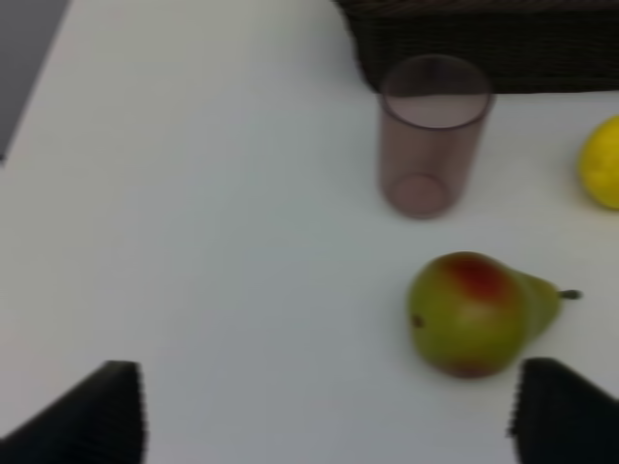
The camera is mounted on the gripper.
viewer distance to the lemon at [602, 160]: 15.7 in
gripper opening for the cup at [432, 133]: 2.6 in
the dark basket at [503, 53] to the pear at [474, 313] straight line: 9.3 in
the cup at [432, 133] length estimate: 4.3 in
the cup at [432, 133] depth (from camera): 13.7 in
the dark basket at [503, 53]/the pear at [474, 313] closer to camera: The pear
